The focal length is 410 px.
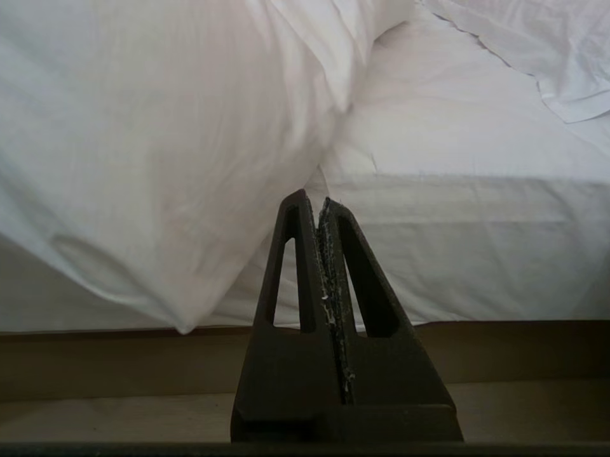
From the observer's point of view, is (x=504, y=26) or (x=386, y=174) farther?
(x=504, y=26)

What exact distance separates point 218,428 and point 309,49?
0.727m

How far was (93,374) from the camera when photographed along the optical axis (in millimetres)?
807

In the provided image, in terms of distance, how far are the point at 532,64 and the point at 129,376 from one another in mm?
912

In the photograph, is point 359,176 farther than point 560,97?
No

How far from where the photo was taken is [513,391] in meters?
0.859

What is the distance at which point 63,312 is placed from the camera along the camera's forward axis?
0.546 metres

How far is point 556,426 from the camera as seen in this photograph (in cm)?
81.3

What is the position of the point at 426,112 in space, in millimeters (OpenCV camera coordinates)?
(158, -152, 545)

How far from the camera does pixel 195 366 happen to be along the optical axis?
80.1cm

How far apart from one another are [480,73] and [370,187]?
1.113 ft

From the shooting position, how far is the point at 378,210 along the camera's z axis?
0.476 meters

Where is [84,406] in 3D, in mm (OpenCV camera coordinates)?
(-471, 379, 847)

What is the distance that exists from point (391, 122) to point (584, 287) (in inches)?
13.13

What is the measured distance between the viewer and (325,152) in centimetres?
48.0

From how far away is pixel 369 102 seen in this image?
1.885 ft

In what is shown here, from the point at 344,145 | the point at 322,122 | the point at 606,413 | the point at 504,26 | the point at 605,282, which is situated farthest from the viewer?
the point at 606,413

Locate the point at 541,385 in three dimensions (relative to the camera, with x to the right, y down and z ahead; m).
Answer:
(0.490, 0.327, 0.869)

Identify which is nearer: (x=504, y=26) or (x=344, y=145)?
(x=344, y=145)

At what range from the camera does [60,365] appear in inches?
30.83

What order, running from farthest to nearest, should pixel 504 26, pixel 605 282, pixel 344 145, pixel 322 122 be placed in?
pixel 504 26
pixel 605 282
pixel 344 145
pixel 322 122

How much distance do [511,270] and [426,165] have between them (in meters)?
0.181

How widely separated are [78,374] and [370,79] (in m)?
0.786
